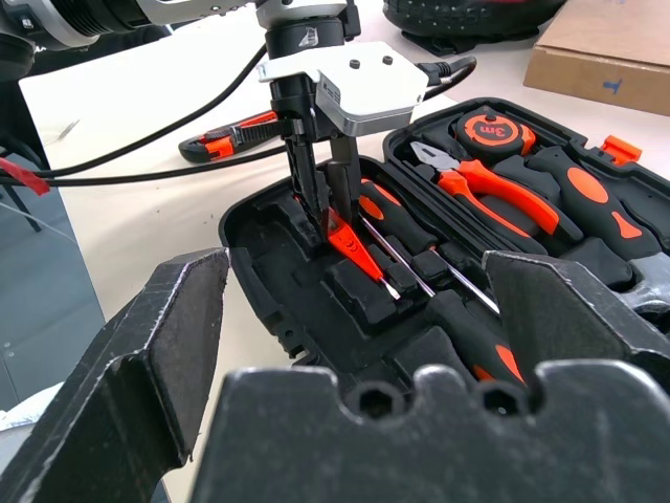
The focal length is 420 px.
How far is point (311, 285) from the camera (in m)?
0.280
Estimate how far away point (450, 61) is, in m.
0.500
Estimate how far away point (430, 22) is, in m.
0.492
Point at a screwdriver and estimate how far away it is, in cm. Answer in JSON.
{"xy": [485, 353], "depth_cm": 22.4}
